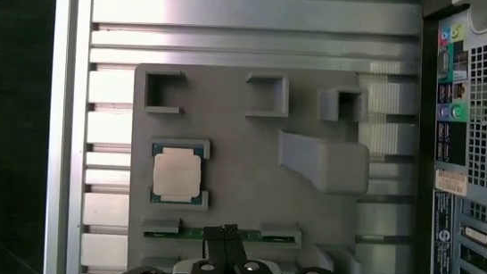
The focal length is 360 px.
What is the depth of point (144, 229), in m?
0.32
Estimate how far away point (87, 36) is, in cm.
35.0
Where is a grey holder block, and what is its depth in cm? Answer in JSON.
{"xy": [336, 166], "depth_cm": 20.0}
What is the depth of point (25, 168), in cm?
118.8
